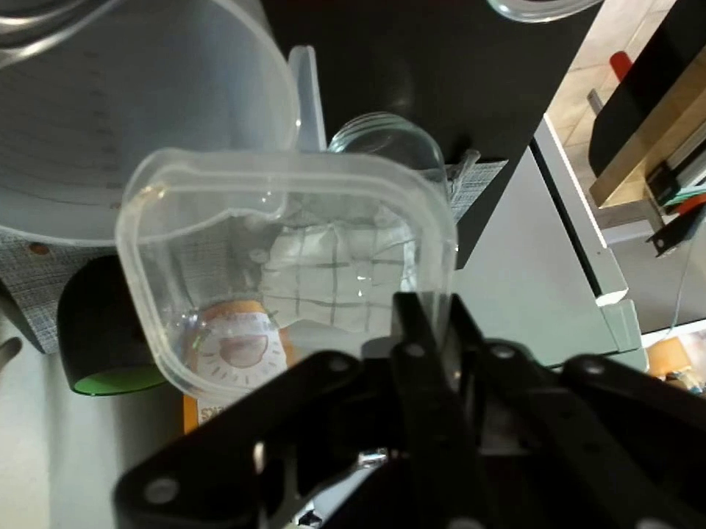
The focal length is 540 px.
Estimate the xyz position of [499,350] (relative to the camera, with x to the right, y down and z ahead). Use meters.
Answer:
(0.034, 0.020, 0.129)

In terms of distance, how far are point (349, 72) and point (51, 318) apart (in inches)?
16.20

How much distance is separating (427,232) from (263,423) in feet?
0.266

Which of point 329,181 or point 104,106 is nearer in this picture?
point 329,181

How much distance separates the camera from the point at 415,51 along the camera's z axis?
12.78 inches

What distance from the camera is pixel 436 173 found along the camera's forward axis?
1.313ft

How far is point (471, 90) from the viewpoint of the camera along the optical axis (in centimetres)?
37.5

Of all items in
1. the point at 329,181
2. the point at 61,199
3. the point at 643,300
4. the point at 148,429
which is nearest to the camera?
the point at 329,181

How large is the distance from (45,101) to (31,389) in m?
0.421

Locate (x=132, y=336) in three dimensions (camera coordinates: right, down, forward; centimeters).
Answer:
(-18.5, 6.0, 44.3)

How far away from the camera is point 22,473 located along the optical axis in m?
0.491

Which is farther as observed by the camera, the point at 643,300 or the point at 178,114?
the point at 643,300

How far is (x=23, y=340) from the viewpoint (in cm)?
54.2

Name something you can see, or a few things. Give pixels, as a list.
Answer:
- clear plastic tub (284, 168)

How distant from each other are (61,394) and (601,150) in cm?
68.2

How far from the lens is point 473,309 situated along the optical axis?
892mm

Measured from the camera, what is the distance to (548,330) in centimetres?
87.8

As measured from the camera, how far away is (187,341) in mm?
189
